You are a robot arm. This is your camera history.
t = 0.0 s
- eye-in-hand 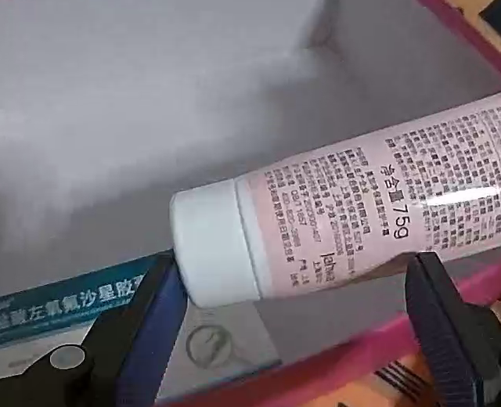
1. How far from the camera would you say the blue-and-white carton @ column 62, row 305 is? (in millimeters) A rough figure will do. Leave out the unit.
189
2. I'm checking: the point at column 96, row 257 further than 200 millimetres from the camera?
Yes.
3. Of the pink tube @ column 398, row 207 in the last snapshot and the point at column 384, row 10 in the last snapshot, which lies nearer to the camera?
pink tube @ column 398, row 207 in the last snapshot
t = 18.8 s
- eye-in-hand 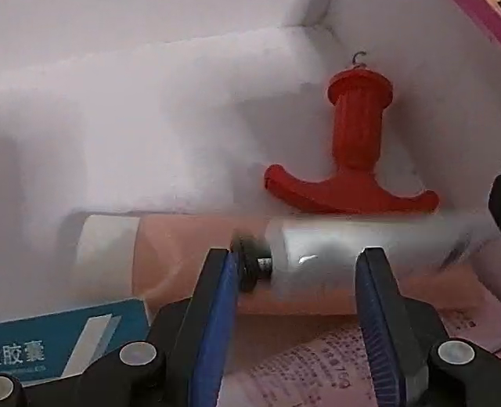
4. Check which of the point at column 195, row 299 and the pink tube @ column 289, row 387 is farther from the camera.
pink tube @ column 289, row 387
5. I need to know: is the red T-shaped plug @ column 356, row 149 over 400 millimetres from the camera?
No.
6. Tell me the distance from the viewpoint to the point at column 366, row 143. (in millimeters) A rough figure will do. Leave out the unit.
240
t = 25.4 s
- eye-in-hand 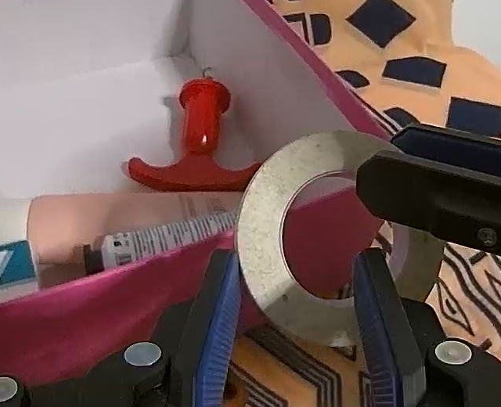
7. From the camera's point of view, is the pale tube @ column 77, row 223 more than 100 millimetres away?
Yes.
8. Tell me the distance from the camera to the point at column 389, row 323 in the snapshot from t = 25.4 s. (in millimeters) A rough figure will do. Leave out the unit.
91
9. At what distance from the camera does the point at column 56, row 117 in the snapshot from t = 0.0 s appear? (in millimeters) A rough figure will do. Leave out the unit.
307
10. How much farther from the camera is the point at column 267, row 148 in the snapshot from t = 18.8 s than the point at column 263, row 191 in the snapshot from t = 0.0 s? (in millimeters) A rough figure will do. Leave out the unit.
134
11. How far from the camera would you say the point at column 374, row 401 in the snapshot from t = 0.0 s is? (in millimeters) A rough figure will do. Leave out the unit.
219
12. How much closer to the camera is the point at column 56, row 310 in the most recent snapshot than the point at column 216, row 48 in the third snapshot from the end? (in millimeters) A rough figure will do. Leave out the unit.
183
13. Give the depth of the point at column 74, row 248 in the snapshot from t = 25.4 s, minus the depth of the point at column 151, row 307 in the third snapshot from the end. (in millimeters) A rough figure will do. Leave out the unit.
137
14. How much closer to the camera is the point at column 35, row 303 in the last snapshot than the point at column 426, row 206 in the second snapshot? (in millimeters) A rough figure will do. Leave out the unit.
90
